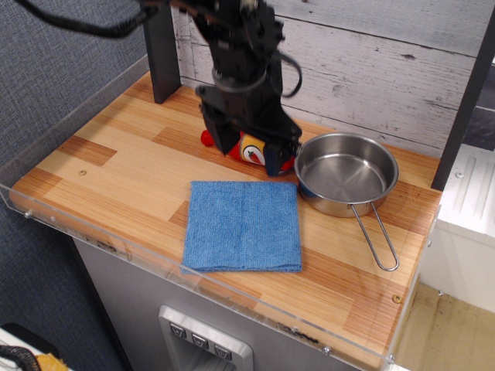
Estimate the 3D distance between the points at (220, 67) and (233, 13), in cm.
6.5
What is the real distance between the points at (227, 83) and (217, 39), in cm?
3.5
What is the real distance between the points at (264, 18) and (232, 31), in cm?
2.6
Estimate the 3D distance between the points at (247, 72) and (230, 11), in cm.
6.2
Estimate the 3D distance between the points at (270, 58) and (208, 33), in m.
0.047
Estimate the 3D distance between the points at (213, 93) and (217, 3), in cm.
14.4
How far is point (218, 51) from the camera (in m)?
0.324
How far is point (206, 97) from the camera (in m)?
0.398
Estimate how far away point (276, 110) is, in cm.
38.1
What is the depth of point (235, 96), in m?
0.357
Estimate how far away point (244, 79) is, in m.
0.336
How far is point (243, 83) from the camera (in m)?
0.339
